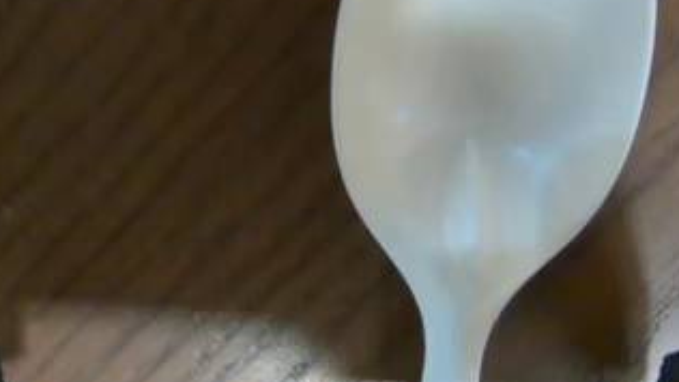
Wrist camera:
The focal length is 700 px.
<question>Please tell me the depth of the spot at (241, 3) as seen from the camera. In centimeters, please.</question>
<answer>Roughly 9.1cm from the viewpoint.</answer>
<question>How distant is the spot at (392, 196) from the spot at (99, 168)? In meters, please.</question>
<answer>About 0.041m apart.</answer>
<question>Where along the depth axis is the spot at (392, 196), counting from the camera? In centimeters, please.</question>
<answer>It's roughly 9.0cm from the lens.</answer>
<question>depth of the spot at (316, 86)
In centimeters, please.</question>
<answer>About 9.4cm.</answer>
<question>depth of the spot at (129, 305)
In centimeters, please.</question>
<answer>The camera is 10.2cm from the spot at (129, 305).</answer>
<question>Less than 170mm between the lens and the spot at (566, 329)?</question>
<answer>Yes.</answer>
